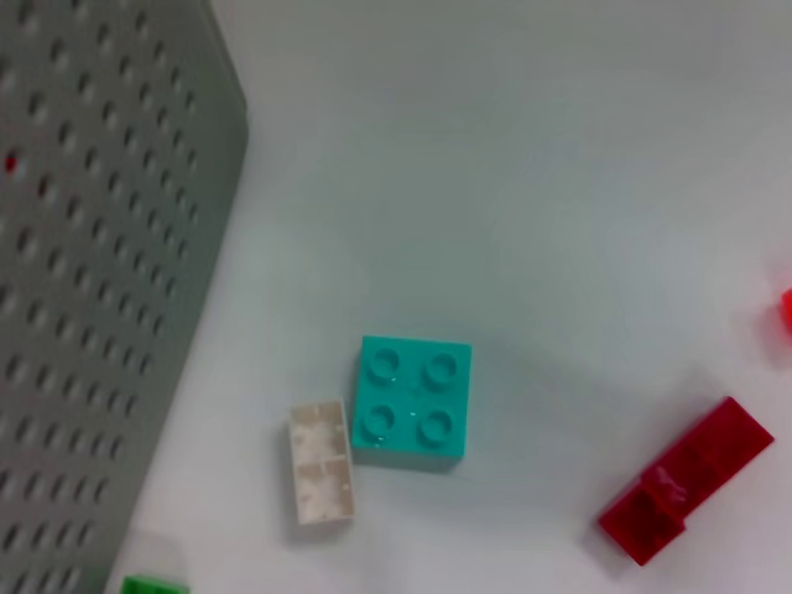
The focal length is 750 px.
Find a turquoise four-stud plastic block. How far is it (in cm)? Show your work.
Position in the image: (411, 399)
Edges: (407, 453), (416, 340)
Size in pixels = √((416 - 407)² + (453 - 340)²) = 113 px
Real size ≈ 3.1 cm
Distance from the camera = focal length × real size / size in pixels = 750 × 3.1 / 113 = 20.6 cm
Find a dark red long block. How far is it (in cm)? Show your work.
Position in the image: (683, 480)
Edges: (618, 546), (749, 415)
Size in pixels = √((749 - 618)² + (546 - 415)²) = 185 px
Real size ≈ 4.9 cm
Distance from the camera = focal length × real size / size in pixels = 750 × 4.9 / 185 = 19.9 cm
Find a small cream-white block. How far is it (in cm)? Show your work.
Position in the image: (323, 464)
Edges: (315, 404), (327, 522)
Size in pixels = √((327 - 315)² + (522 - 404)²) = 119 px
Real size ≈ 3.1 cm
Distance from the camera = focal length × real size / size in pixels = 750 × 3.1 / 119 = 19.5 cm
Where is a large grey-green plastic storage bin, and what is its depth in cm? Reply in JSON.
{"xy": [87, 285], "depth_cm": 15.1}
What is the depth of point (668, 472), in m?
0.199
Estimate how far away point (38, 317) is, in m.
0.137
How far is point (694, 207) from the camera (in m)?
0.227
